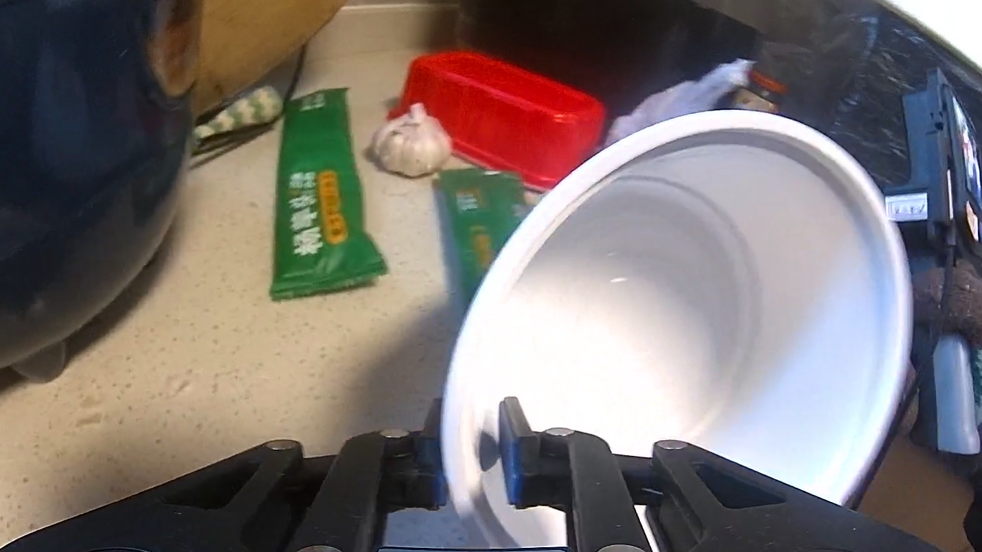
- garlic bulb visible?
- yes
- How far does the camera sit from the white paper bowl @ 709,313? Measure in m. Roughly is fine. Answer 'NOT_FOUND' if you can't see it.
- The photo places the white paper bowl @ 709,313 at a depth of 0.16 metres.
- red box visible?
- yes
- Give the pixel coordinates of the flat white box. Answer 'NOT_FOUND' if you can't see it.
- NOT_FOUND
